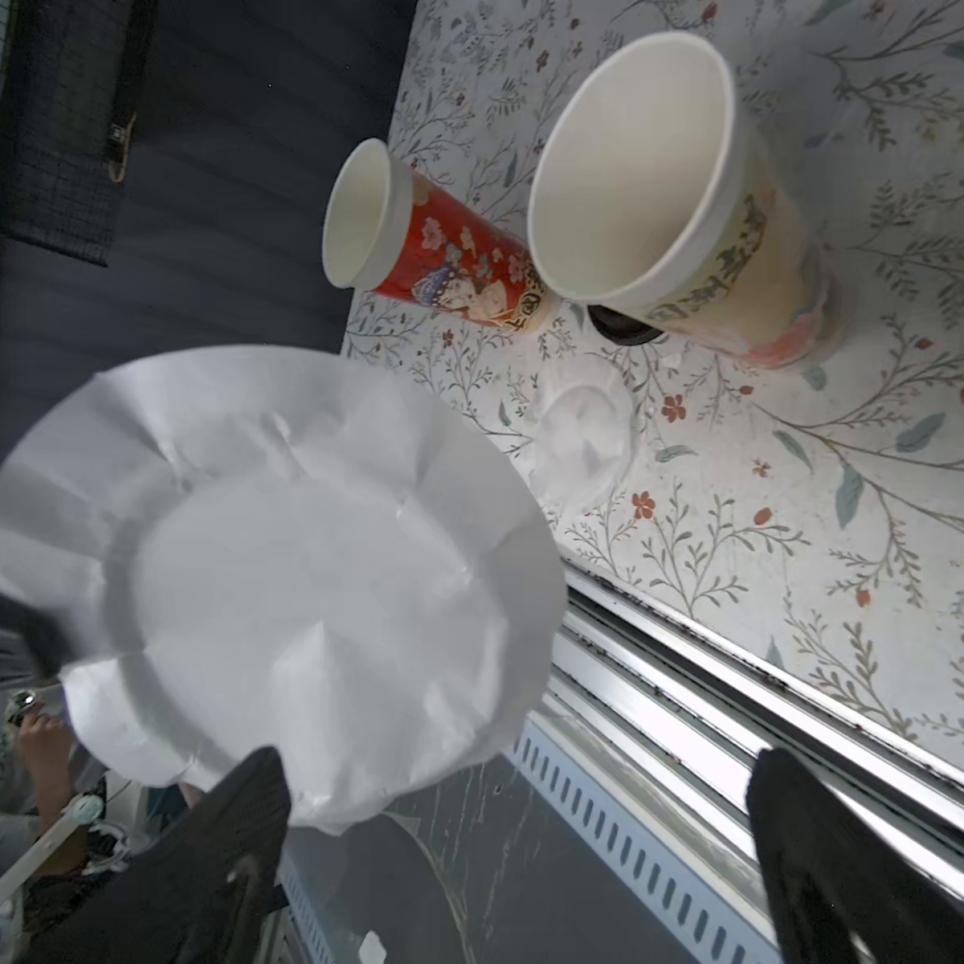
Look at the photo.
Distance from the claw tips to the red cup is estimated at 31.3 centimetres.
